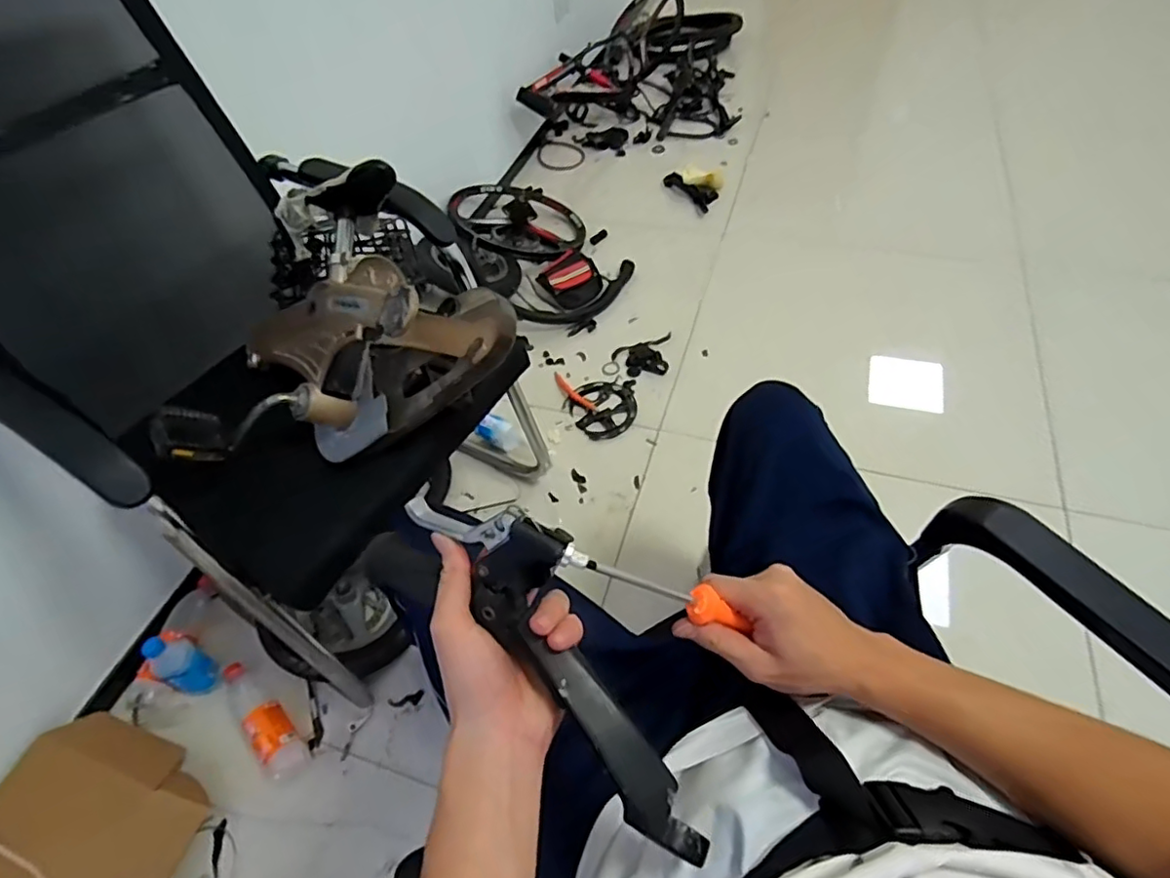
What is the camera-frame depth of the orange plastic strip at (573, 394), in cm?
146.9
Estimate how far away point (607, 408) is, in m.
1.425
